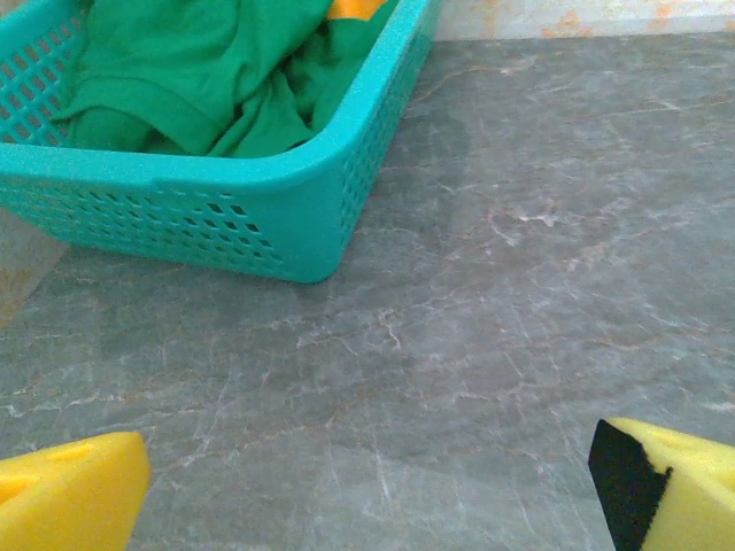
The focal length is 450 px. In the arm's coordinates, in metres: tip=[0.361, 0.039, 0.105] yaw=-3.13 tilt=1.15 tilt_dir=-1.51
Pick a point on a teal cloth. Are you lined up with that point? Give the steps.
Teal cloth: pixel (182, 77)
Spot straight below the gripper: (397, 535)
Gap right in the picture ≈ -0.099 m
Gap up in the picture ≈ 0.197 m
Picture right, in the arm's axes = (cos(yaw), sin(yaw)) = (cos(-3.13), sin(-3.13)) = (-1.000, -0.012)
Picture up, in the arm's axes = (-sin(yaw), cos(yaw)) = (0.012, -1.000)
Move = gap right · picture right + gap up · picture up = -0.099 · (-1.000, -0.012) + 0.197 · (0.012, -1.000) = (0.101, -0.196) m
Goal = tip + move = (0.361, 0.039) + (0.101, -0.196) = (0.462, -0.157) m
Length of the move = √(0.101² + (-0.196)²) = 0.220 m
Lined up (within 0.02 m)? 0.220 ≥ 0.02, so no
